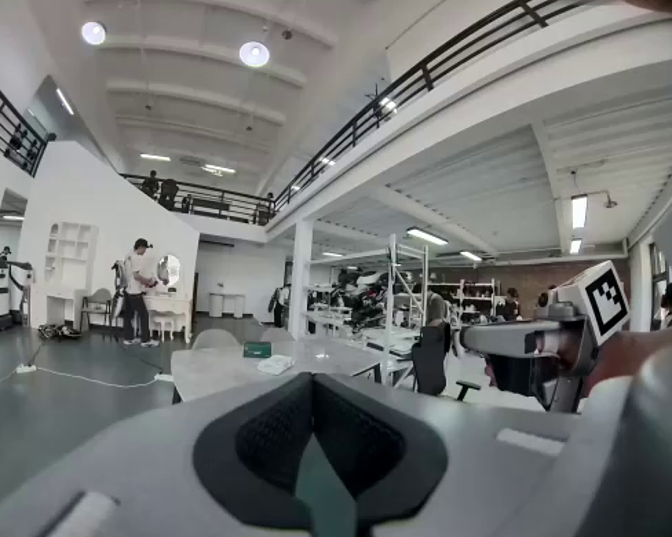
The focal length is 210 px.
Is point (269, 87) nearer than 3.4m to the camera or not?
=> nope
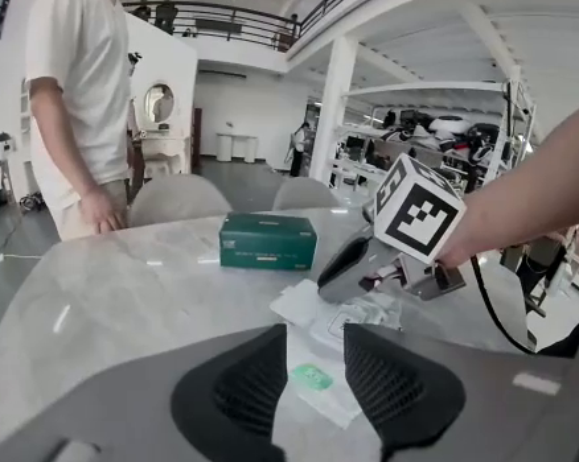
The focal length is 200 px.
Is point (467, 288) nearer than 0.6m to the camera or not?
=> yep
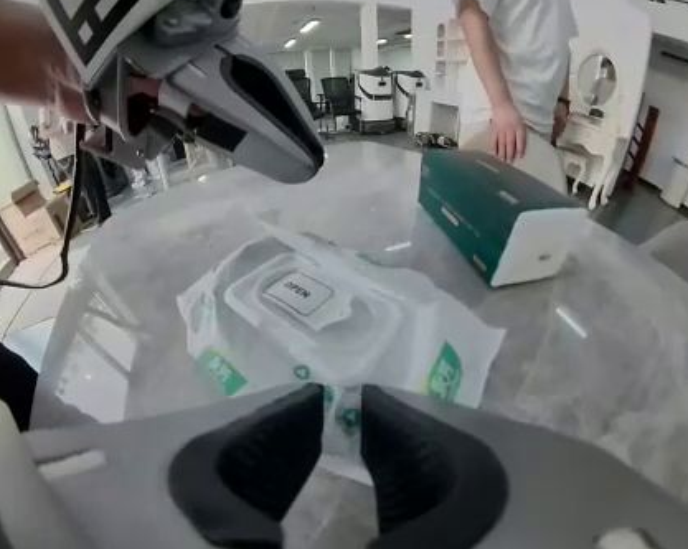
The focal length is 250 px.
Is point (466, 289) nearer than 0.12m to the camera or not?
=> nope
